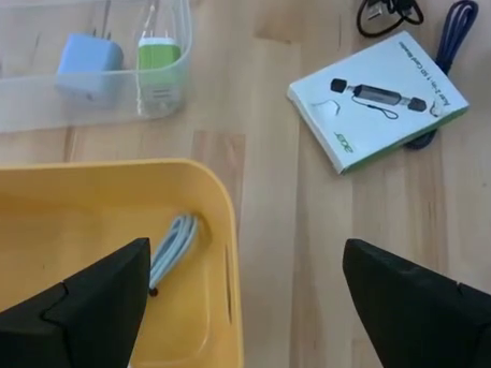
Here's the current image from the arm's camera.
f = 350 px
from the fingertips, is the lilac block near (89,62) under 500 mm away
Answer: Yes
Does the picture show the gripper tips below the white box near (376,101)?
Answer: Yes.
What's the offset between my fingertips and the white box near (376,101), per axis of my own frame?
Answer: 118 mm right, 30 mm up and 193 mm forward.
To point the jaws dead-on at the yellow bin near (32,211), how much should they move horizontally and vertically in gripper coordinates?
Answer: You'd move 150 mm left and 47 mm down.
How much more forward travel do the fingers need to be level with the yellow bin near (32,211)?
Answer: 143 mm or so.
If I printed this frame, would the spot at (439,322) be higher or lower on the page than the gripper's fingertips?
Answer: In the frame, the spot at (439,322) appears lower than the gripper's fingertips.
